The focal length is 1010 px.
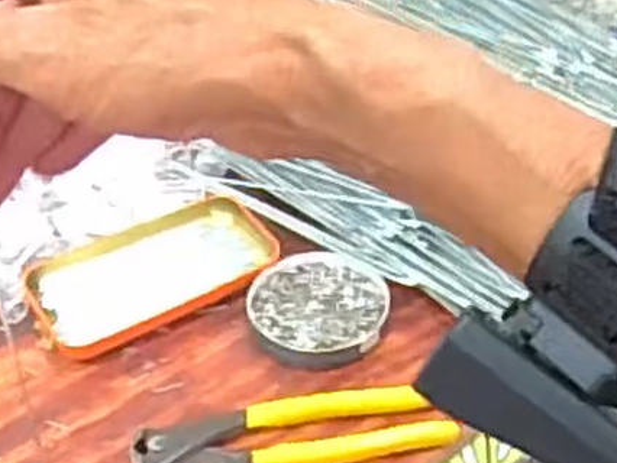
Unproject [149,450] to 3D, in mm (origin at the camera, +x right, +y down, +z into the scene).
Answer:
(-81, 112, 515)

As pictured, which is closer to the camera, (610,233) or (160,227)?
(610,233)

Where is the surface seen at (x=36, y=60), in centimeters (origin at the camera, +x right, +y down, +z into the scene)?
(-7.4, -4.6, 28.1)

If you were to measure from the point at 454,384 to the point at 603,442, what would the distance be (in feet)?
0.142

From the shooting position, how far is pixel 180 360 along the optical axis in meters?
0.574

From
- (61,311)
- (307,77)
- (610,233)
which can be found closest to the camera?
(610,233)

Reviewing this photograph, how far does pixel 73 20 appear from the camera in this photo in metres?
0.279

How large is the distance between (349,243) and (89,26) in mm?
367

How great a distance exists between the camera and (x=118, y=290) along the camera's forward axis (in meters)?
0.612

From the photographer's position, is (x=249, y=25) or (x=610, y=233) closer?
(x=610, y=233)

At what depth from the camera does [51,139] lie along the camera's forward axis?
356 mm

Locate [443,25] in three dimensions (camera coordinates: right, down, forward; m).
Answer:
(0.097, -0.147, 0.729)

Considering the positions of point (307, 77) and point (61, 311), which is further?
point (61, 311)

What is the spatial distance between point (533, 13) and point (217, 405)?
0.385 m

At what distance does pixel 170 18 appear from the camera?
27.1 centimetres

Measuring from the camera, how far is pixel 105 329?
0.593 meters

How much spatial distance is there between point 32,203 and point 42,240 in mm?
40

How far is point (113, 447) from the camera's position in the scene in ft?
1.746

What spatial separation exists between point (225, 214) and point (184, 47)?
385 mm

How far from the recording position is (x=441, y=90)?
0.837ft

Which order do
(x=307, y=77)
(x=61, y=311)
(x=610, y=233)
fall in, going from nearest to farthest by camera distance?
(x=610, y=233) → (x=307, y=77) → (x=61, y=311)

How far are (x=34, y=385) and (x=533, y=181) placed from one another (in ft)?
1.290

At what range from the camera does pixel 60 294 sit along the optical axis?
607 millimetres
